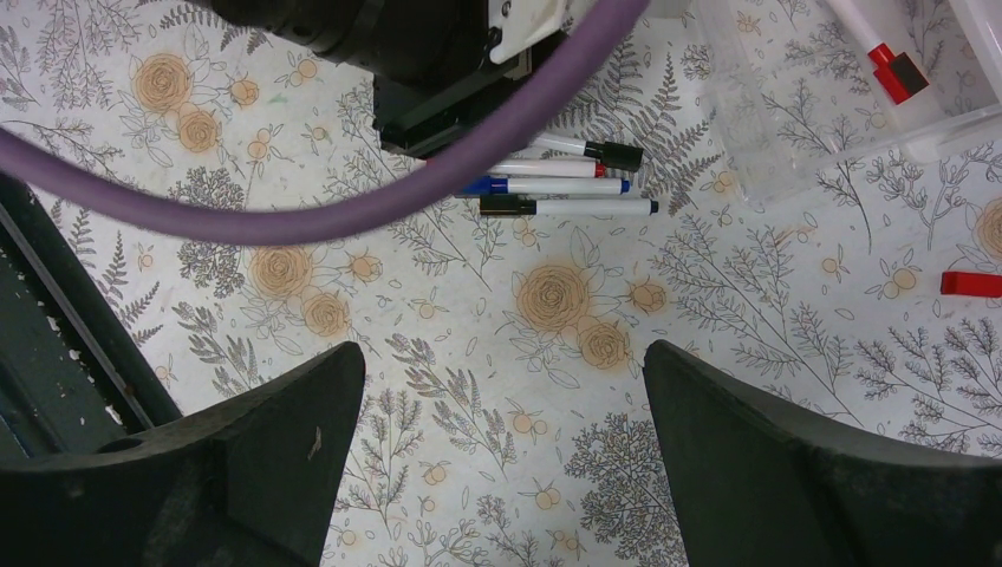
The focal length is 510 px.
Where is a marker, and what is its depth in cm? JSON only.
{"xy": [499, 206], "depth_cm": 29.9}
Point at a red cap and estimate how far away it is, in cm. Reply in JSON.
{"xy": [962, 284], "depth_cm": 28.1}
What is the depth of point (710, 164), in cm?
30.3
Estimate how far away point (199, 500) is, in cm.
7.1
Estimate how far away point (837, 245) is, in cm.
29.6
